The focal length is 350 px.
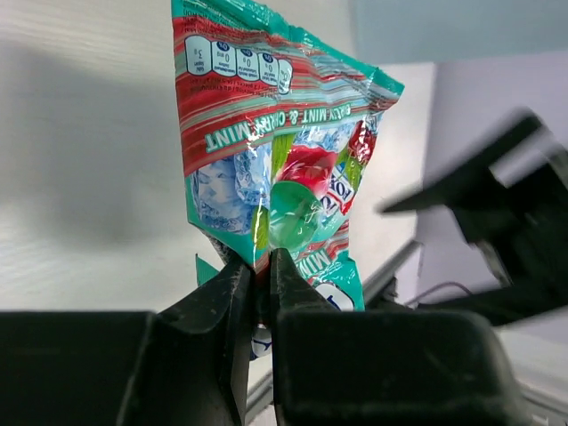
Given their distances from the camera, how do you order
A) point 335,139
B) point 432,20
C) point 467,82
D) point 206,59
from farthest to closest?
point 467,82
point 432,20
point 335,139
point 206,59

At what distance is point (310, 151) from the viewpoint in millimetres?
152

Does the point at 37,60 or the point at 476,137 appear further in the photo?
the point at 476,137

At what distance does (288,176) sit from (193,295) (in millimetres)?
72

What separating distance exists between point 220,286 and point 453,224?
82.8 cm

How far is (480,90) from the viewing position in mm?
713

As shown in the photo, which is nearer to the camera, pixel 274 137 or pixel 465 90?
pixel 274 137

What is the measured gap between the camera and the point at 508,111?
69.7 centimetres

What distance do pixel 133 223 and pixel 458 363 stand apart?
224 mm

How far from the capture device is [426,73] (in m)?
0.659

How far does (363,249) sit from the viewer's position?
0.569 metres

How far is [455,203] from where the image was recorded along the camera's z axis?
289 mm

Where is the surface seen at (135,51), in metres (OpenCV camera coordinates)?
(-0.088, -0.096, 0.205)

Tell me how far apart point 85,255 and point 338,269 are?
148mm

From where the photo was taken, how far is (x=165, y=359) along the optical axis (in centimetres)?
4.5

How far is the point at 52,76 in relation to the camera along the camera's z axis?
0.566 ft

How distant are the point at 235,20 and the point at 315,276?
0.124m

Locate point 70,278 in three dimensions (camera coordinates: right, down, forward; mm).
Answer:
(-123, 38, 198)

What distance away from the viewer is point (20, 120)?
0.165 m

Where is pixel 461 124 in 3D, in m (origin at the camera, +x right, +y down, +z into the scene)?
(0.379, -0.188, 0.749)

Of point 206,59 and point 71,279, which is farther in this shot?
point 71,279

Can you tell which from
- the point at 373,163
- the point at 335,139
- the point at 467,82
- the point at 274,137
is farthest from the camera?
the point at 467,82

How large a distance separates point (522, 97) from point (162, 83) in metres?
0.720
